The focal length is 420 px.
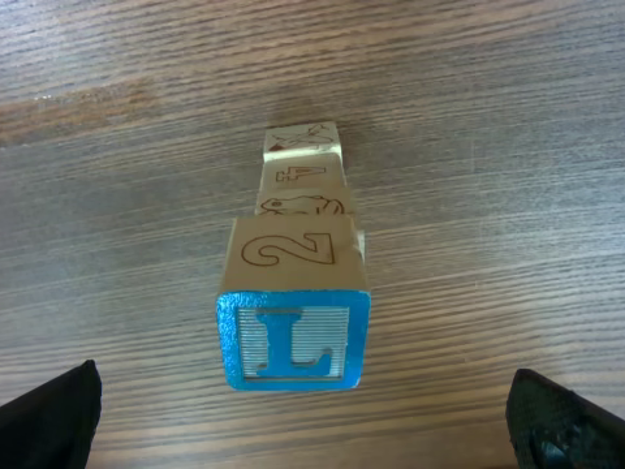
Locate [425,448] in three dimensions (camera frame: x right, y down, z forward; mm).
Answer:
(88, 167, 329)

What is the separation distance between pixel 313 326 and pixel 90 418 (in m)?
0.053

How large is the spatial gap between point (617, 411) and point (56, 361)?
0.392 m

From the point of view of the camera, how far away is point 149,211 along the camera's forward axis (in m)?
0.207

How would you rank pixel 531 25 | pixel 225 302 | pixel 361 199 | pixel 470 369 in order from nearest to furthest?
1. pixel 225 302
2. pixel 531 25
3. pixel 361 199
4. pixel 470 369

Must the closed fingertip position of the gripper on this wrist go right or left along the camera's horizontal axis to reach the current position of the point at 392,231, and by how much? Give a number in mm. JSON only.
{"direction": "right", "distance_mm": 43}

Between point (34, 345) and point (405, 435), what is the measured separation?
0.263 meters

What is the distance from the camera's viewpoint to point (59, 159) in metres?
0.191

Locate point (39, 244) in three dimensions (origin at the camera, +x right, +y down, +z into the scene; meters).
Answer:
(-0.142, 0.005, 0.215)

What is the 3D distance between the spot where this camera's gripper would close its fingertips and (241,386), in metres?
0.014

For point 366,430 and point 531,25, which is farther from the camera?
point 366,430

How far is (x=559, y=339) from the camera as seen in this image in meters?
0.268

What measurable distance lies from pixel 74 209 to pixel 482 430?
31.4cm

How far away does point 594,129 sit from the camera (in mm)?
194

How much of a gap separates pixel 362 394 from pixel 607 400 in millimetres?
178

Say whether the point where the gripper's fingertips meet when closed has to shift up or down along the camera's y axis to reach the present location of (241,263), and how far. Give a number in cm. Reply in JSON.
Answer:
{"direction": "up", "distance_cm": 2.8}

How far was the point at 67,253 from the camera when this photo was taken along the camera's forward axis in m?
0.218

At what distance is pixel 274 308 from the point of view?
8.5cm

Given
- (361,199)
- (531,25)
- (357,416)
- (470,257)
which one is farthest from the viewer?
(357,416)

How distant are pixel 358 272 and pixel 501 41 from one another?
138mm

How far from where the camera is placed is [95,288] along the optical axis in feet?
0.759

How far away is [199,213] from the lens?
20.9 cm

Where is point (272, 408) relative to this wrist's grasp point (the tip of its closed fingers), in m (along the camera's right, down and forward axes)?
(-0.026, 0.087, 0.200)

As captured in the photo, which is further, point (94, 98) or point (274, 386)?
point (94, 98)

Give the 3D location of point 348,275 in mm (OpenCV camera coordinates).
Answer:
(7, 8, 87)

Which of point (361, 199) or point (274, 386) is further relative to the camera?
point (361, 199)

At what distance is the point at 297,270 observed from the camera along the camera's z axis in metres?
0.089
